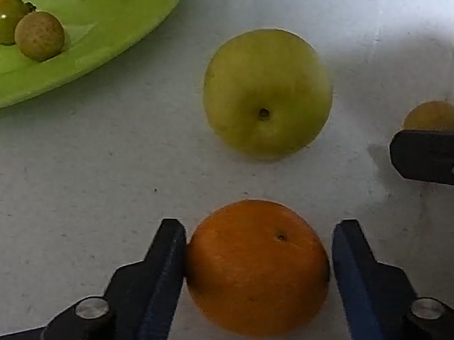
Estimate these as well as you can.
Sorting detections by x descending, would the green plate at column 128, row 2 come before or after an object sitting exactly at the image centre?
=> after
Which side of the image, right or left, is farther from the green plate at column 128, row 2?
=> right
